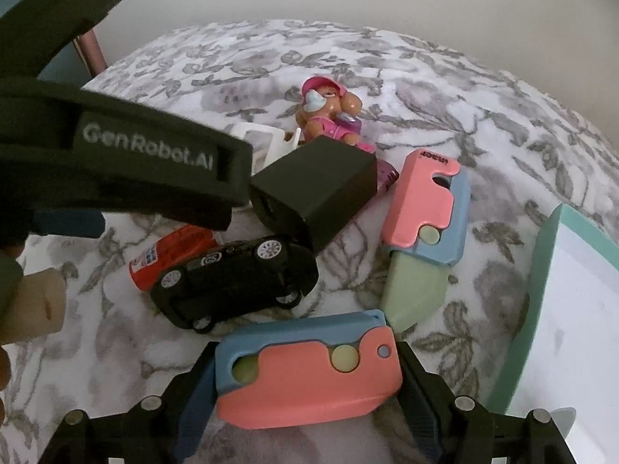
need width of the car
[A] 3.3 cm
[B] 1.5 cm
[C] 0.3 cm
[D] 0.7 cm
[A]
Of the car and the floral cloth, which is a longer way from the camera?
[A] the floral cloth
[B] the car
[A]
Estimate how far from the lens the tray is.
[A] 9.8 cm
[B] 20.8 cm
[A]
